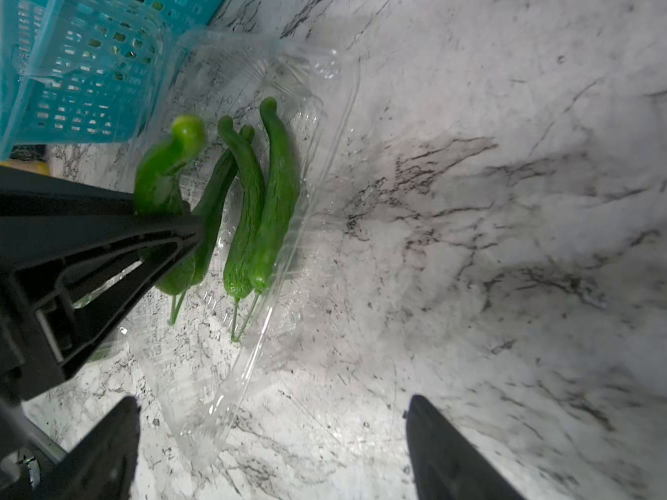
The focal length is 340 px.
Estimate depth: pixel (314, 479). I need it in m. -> approximately 0.178 m
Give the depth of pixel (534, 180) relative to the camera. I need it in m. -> approximately 0.135 m
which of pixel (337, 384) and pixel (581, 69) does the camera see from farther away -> pixel (337, 384)
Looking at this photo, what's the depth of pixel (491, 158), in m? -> approximately 0.142 m
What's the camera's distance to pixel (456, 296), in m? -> approximately 0.146 m
